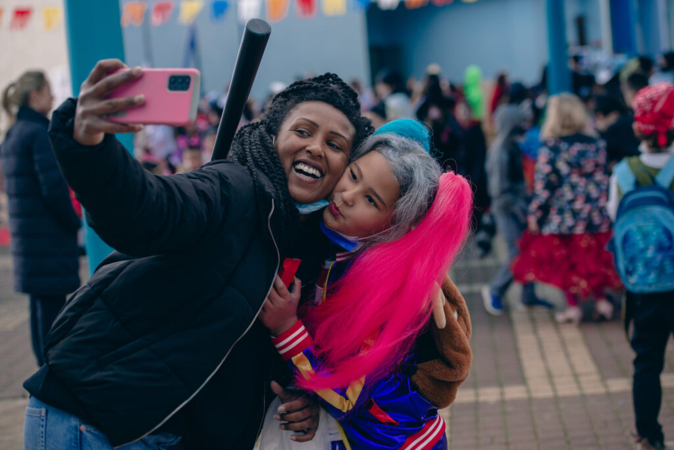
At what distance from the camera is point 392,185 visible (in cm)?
208

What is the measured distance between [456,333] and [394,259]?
0.33m

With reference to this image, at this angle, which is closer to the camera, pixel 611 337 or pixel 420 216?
pixel 420 216

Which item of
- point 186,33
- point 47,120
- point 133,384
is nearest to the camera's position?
point 133,384

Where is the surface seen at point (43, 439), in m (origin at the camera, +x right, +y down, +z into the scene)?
(-0.77, 0.56, 1.70)

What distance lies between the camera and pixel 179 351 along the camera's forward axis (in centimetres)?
158

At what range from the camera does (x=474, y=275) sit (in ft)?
23.5

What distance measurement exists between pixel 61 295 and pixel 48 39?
1457 cm

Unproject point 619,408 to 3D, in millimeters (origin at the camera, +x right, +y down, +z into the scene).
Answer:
(1717, 1117, 3943)

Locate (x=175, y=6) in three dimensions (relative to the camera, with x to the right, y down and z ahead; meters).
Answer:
(-4.56, -6.17, 18.31)

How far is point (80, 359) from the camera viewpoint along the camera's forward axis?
159 centimetres

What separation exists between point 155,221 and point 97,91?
282mm

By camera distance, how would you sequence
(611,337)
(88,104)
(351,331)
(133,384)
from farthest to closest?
1. (611,337)
2. (351,331)
3. (133,384)
4. (88,104)

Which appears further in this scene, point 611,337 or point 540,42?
point 540,42

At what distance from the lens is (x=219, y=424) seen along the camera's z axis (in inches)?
70.6

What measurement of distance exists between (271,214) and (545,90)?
9.46 metres

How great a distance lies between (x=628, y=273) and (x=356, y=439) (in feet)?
6.58

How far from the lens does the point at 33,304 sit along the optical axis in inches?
172

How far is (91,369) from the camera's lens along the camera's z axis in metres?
1.58

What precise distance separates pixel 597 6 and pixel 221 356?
93.3ft

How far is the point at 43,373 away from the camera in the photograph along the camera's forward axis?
1.68m

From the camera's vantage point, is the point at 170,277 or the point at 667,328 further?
the point at 667,328

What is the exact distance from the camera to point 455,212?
2.04 m
